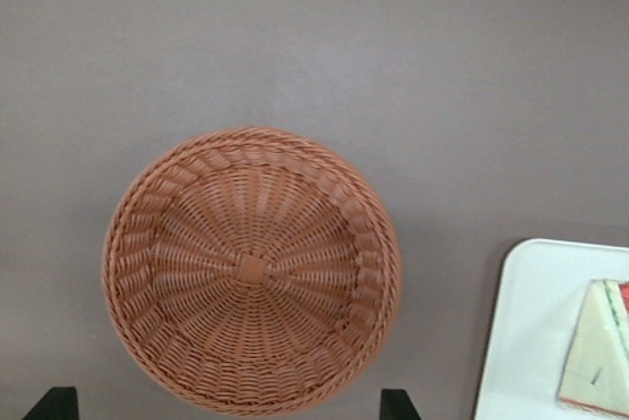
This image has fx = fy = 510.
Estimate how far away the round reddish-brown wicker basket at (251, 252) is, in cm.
50.1
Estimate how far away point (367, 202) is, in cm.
47.9
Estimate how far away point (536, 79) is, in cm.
51.1
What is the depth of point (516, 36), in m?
0.505
